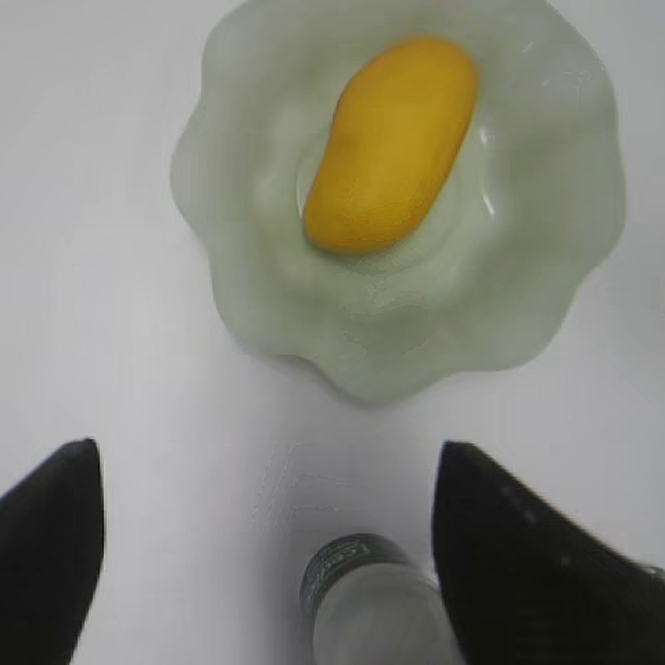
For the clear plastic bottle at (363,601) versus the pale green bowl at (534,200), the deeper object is the pale green bowl.
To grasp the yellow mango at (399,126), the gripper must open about 0.061 m.
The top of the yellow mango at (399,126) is 0.054 m above the table.
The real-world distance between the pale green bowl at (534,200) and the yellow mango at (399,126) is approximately 0.082 m.
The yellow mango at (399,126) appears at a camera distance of 0.318 m.
